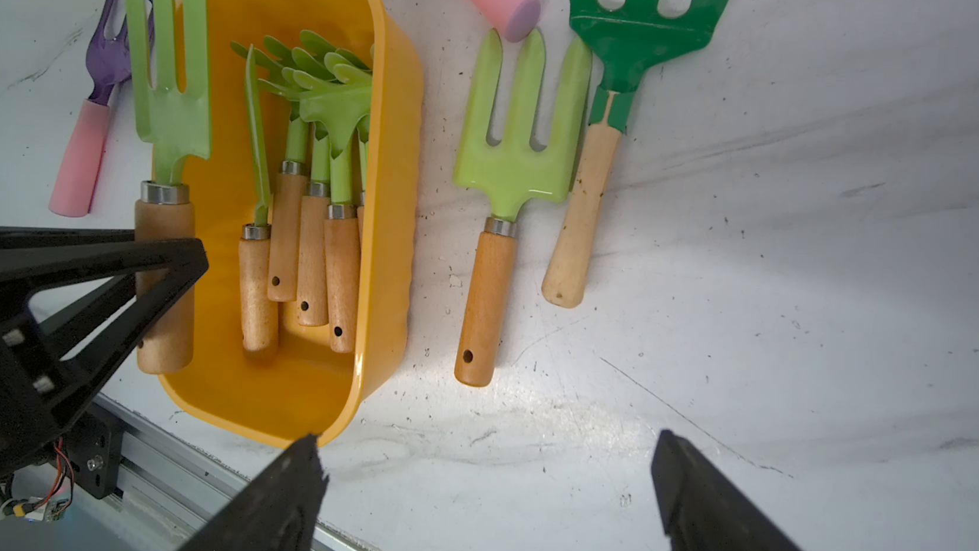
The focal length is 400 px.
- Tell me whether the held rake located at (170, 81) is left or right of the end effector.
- Left
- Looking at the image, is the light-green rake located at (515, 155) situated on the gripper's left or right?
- Right
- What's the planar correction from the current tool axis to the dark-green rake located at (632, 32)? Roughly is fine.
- 3 inches to the right / 3 inches up
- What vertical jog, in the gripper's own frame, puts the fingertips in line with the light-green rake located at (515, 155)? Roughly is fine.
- 1 inch up
